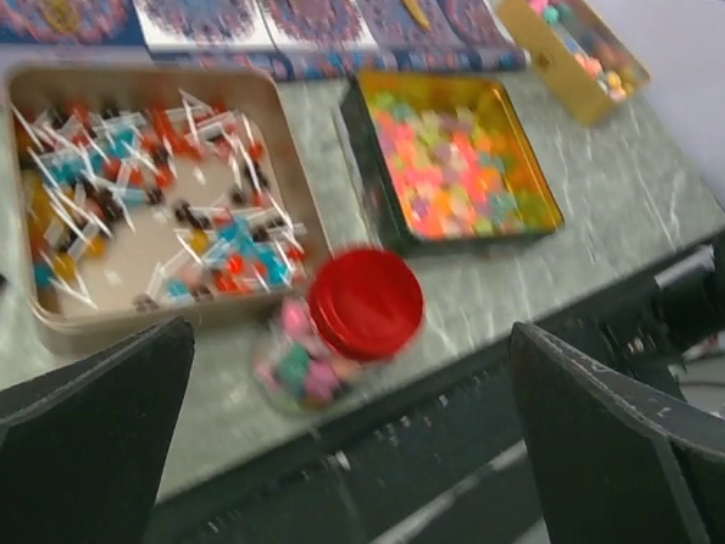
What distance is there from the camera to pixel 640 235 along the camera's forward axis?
63.2 cm

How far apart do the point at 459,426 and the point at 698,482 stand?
386 millimetres

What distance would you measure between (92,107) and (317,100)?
0.641 feet

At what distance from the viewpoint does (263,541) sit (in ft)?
1.14

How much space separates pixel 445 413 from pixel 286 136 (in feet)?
0.81

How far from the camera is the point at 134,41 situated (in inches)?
18.39

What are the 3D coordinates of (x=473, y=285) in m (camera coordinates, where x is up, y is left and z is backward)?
(-0.012, -0.100, -0.503)

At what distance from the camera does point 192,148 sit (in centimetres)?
43.8

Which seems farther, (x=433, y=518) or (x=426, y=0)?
(x=426, y=0)

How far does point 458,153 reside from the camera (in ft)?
1.82

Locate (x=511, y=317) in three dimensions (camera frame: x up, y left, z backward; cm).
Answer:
(-4.1, -13.4, -50.5)

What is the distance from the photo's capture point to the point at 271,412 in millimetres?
386

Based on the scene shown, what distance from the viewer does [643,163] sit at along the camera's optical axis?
2.288 ft

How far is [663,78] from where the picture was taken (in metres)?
0.79

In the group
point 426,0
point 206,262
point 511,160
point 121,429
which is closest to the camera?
point 121,429

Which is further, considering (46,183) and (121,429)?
(46,183)

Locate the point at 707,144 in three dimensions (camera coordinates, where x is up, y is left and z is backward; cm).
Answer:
(17.7, -48.0, -76.8)

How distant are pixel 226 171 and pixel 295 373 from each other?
0.620 ft

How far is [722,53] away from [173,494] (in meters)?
0.81

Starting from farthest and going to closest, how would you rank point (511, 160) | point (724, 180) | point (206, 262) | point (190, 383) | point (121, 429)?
1. point (724, 180)
2. point (511, 160)
3. point (206, 262)
4. point (190, 383)
5. point (121, 429)

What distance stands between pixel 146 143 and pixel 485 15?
471mm

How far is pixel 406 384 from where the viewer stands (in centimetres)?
43.5

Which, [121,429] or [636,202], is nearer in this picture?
[121,429]
